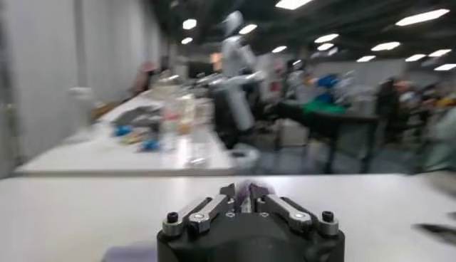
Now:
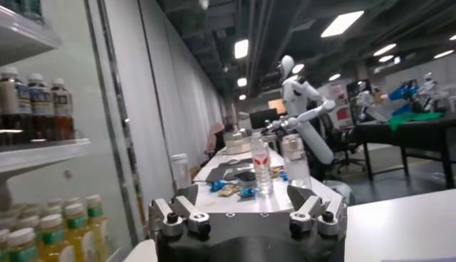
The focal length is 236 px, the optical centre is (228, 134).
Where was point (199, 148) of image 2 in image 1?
[123, 83]
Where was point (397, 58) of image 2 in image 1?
[335, 49]
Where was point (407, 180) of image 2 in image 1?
[303, 156]
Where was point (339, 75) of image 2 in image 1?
[285, 47]
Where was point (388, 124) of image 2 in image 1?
[302, 108]
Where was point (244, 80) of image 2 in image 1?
[194, 22]
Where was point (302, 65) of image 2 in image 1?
[254, 27]
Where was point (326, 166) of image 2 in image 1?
[241, 132]
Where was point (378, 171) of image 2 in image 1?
[285, 145]
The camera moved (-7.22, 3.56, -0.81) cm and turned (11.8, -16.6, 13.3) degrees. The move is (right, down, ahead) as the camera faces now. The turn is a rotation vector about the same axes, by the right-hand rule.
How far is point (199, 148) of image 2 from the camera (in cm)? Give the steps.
Match in image 1: (123, 83)
Lens distortion: small
Without the rotation = (123, 83) rotated by (-11.8, 16.6, -13.3) degrees = (195, 150)
Parallax in x = 195 - 199 = -4 px, too small to triangulate
Depth by eye ≈ 490.6 cm
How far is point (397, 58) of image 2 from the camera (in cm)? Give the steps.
Match in image 1: (335, 49)
Lens distortion: small
Without the rotation = (335, 49) rotated by (-11.8, 16.6, -13.3) degrees = (399, 58)
Parallax in x = 399 - 397 = 2 px, too small to triangulate
Depth by eye ≈ 703.6 cm
